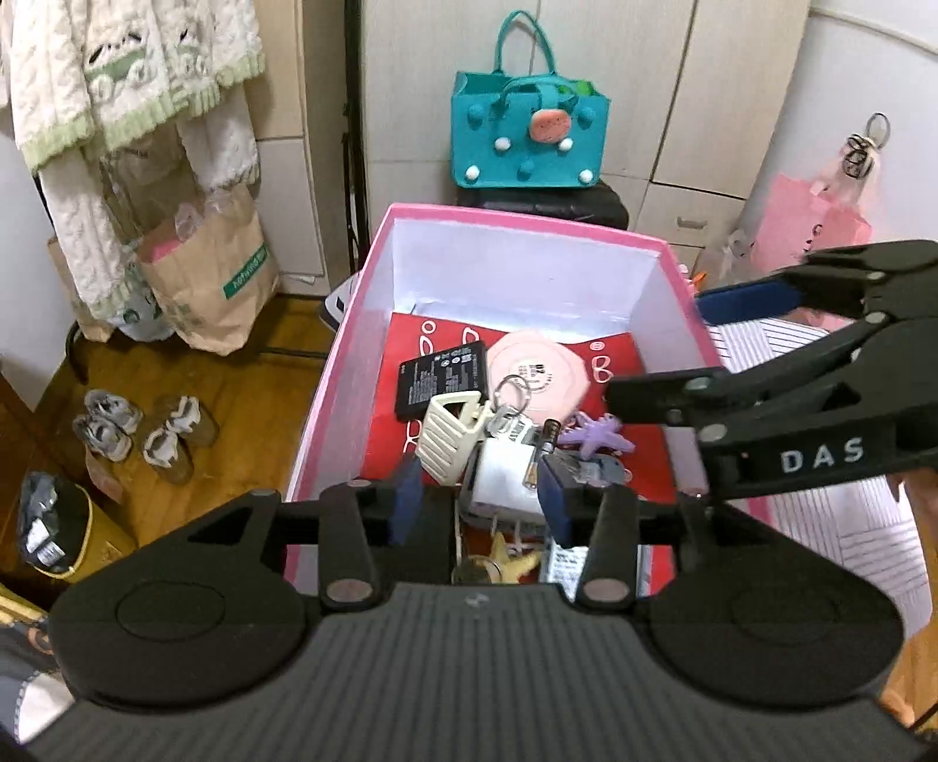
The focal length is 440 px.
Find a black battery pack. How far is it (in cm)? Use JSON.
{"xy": [443, 378], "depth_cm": 28.6}
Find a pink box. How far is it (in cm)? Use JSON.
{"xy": [375, 247], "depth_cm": 25.3}
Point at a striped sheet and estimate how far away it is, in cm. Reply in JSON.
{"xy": [821, 527], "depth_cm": 26.3}
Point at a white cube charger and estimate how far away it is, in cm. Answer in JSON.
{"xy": [499, 480], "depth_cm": 23.4}
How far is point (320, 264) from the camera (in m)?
1.240
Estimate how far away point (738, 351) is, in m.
0.392
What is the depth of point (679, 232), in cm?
112.6
